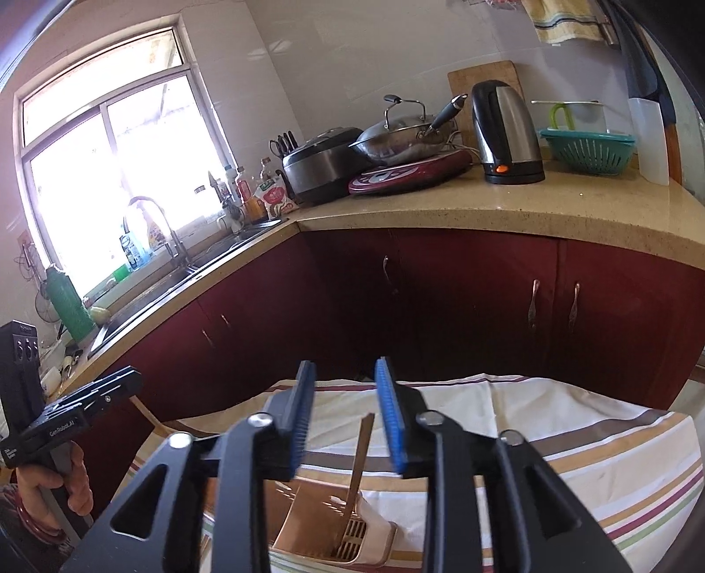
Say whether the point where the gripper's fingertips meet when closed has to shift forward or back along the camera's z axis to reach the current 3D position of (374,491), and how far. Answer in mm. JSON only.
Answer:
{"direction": "forward", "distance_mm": 134}

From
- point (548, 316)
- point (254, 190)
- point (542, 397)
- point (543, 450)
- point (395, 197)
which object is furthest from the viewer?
point (254, 190)

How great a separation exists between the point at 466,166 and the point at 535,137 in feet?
0.99

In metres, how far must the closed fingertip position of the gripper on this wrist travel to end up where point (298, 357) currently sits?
0.81

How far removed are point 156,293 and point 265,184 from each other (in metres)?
0.65

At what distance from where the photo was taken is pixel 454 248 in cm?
47.1

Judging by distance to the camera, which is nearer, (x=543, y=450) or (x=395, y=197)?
(x=543, y=450)

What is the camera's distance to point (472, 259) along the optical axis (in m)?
0.45

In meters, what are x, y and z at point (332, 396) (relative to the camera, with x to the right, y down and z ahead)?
(-0.019, 0.161, 0.443)

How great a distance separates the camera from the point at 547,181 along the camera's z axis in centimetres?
40.3

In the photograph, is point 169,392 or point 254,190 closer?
point 169,392

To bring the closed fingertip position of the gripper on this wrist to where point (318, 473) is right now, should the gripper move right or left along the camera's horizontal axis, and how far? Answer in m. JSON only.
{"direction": "left", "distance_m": 0.035}

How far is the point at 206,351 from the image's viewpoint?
69.4 cm

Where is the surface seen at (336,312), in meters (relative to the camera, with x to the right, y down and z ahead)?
(-0.027, 0.039, 0.991)

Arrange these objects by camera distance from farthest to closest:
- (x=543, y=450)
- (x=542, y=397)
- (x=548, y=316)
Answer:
(x=548, y=316)
(x=542, y=397)
(x=543, y=450)

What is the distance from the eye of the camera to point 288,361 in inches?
34.88

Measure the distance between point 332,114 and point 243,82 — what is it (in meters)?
0.58

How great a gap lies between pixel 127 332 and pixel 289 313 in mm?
510

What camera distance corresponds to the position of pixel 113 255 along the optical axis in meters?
0.90

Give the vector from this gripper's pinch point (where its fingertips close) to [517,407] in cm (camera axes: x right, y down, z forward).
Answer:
(23.7, 10.8, 16.4)

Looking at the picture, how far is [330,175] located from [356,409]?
73.0 centimetres

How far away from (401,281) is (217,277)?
48.8 centimetres

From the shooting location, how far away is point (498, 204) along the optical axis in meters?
0.37

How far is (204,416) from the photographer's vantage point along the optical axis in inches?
20.03

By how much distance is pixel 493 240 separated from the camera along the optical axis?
1.305 feet

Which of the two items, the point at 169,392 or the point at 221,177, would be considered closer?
the point at 169,392

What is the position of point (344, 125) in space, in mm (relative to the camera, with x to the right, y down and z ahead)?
(1, -872, 1129)
